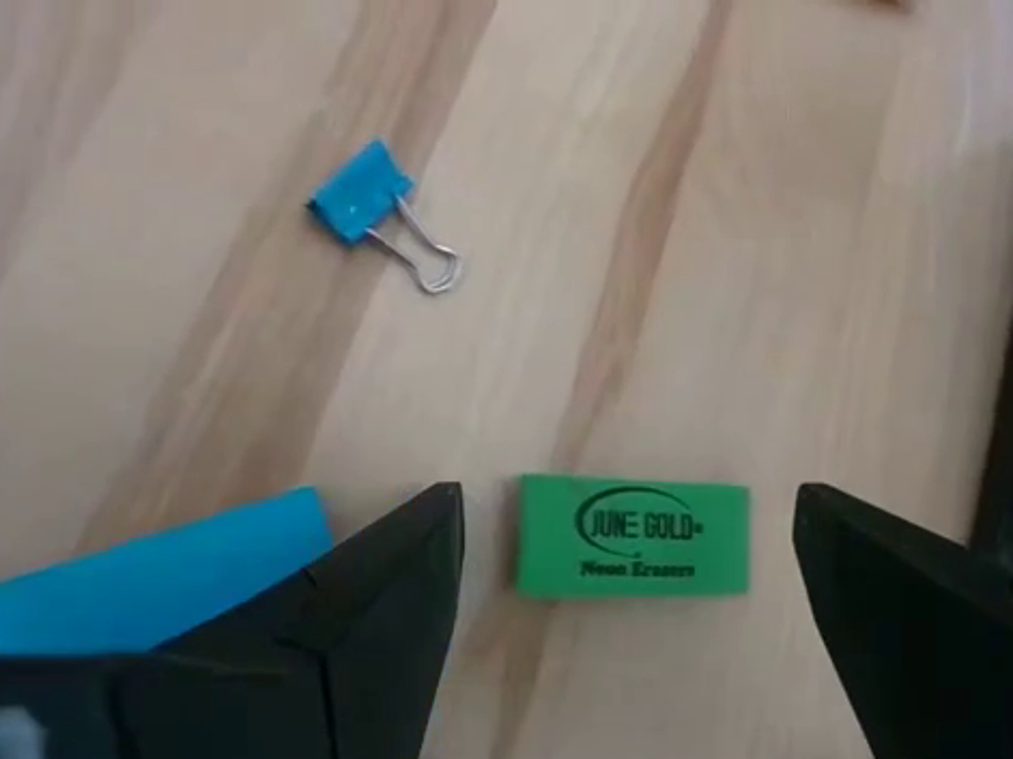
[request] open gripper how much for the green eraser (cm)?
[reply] 1.9
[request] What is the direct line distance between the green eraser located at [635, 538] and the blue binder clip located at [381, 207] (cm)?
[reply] 6.8
